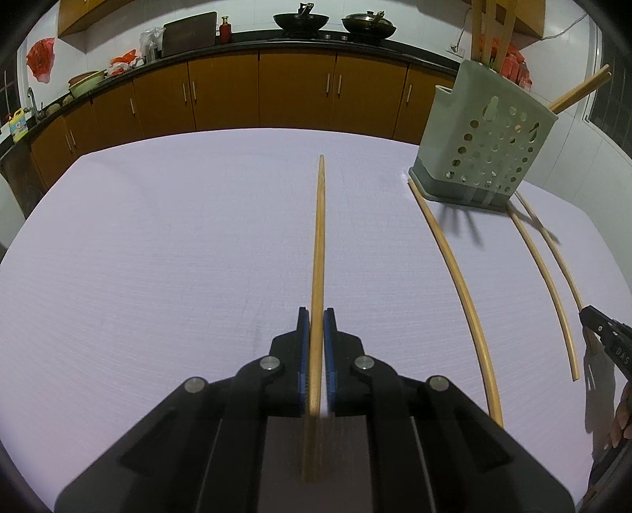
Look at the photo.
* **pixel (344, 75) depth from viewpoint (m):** 1.000
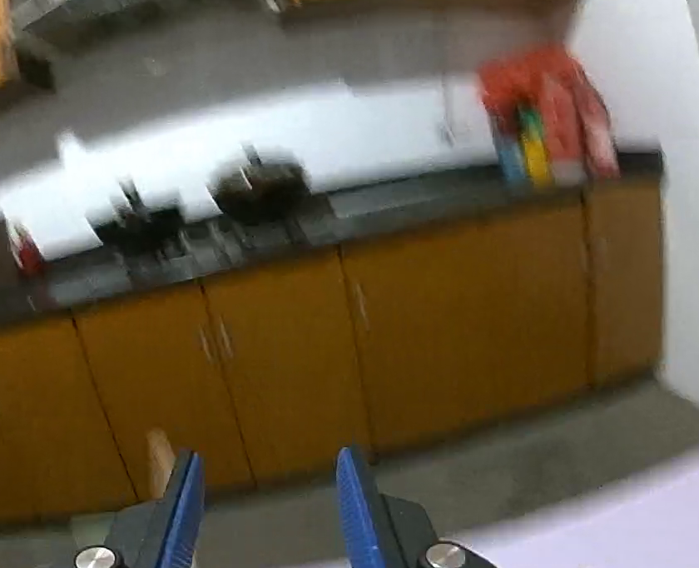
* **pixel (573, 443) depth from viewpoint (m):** 1.567
